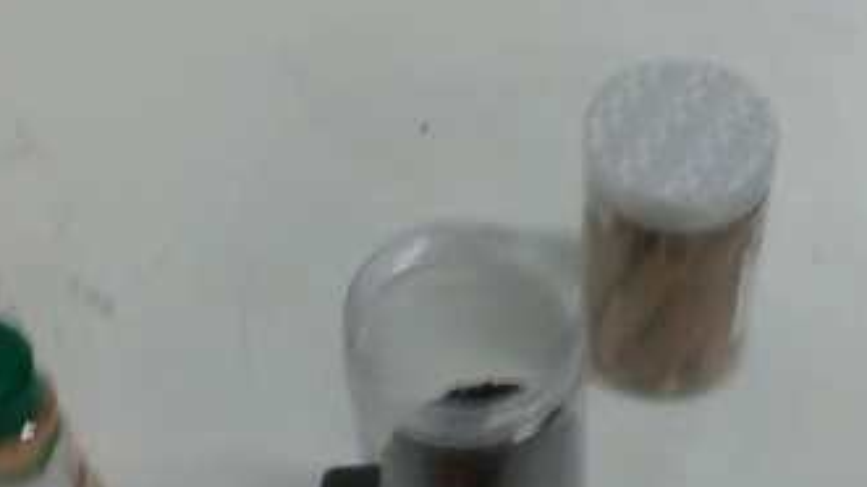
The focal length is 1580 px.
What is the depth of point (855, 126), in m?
0.670
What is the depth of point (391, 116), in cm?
68.3
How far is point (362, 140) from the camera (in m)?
0.675
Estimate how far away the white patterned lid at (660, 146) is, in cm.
50.5
